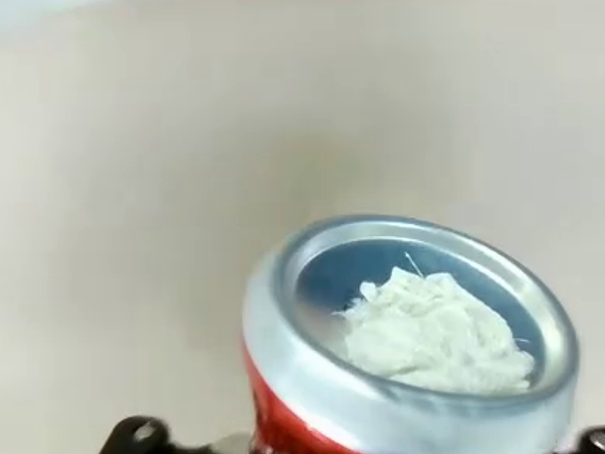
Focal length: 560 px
Please report the distance between the lens and the spot at pixel <212, 280>. In millimetres, please. Answer: 194 mm
Distance from camera to the spot at pixel <90, 162>: does it exceed 320 mm? Reply YES or NO. Answer: NO
I need to know which of the spot at pixel <360, 65> and the spot at pixel <28, 311> is farther from the camera. Answer: The spot at pixel <28, 311>
Give an estimate of the distance between the spot at pixel <90, 162> and the spot at pixel <452, 31>. In millimetres, please. Answer: 129 mm
